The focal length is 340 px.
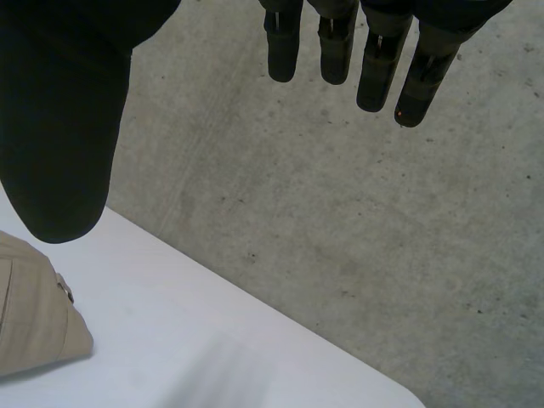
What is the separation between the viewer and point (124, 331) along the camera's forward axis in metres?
0.44

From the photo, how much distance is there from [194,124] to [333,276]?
0.43 meters

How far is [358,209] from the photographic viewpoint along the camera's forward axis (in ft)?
2.16

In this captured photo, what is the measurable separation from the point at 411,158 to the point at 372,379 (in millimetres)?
428

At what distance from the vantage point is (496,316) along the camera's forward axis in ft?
2.05

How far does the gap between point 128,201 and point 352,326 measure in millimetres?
556

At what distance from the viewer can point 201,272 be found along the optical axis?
0.70m

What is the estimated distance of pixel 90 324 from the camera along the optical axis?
1.398 feet

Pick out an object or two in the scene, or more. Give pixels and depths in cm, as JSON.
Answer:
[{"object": "shorts", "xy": [34, 319], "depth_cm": 31.1}]

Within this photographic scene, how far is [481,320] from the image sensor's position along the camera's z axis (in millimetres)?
632

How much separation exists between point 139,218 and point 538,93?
81.1 cm

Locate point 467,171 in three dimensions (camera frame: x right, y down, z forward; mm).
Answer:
(363, -55, 610)

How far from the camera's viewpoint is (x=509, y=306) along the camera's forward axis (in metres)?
0.62

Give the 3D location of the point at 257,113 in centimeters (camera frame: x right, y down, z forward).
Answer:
(-2.2, -17.7, 67.8)

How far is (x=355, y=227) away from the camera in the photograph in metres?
0.66
